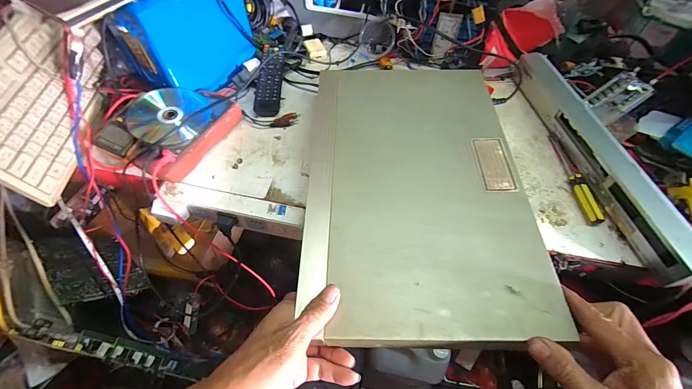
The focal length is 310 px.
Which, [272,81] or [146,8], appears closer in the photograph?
[146,8]

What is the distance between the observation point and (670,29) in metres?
0.509

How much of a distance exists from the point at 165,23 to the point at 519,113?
583 millimetres

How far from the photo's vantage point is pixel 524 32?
0.576 metres

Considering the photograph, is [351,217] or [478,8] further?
[478,8]

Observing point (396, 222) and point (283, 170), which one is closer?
point (396, 222)

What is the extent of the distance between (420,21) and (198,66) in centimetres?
38.9

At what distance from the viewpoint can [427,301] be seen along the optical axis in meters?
0.314

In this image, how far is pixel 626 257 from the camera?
39.1cm

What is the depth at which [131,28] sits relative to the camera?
439mm

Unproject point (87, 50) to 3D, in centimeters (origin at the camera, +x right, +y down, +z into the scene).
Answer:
(-41.5, -23.2, 49.9)

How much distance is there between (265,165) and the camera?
47.9 cm

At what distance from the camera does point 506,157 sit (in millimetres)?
408

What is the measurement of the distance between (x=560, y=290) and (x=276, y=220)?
33.7 centimetres

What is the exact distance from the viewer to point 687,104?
48.3 centimetres

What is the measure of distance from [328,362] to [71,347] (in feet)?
1.273

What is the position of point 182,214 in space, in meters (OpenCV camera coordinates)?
(-0.233, 0.029, 0.442)

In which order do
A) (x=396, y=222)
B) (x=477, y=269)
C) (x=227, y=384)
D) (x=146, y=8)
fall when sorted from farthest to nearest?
(x=146, y=8) > (x=396, y=222) > (x=477, y=269) > (x=227, y=384)

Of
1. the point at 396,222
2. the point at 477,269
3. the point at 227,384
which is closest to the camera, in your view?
the point at 227,384

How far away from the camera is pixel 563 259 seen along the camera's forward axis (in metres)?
0.403

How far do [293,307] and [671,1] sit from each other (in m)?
0.715

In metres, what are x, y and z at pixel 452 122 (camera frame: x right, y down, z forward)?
(0.153, -0.104, 0.448)

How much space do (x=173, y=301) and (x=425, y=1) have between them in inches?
32.05
